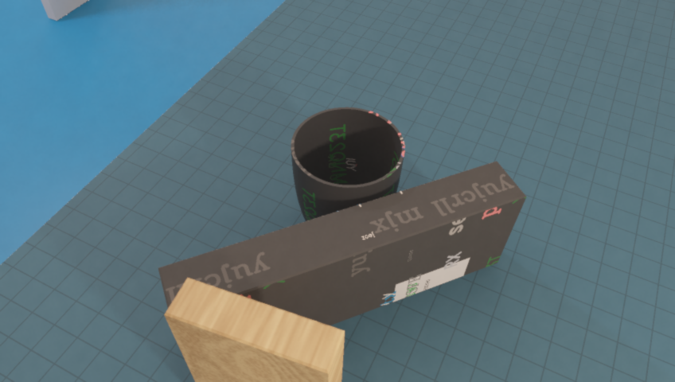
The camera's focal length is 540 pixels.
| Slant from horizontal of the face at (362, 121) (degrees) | 90 deg |
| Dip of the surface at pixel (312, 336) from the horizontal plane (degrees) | 0 deg |
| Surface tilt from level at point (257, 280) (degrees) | 0 deg |
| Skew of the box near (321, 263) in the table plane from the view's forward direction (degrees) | 66 deg |
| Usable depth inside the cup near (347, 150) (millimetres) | 64mm |
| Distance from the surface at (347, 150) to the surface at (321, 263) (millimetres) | 103mm |
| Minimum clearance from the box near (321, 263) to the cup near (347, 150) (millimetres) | 5mm |
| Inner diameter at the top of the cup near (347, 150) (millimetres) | 58mm |
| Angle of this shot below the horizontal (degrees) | 49 deg |
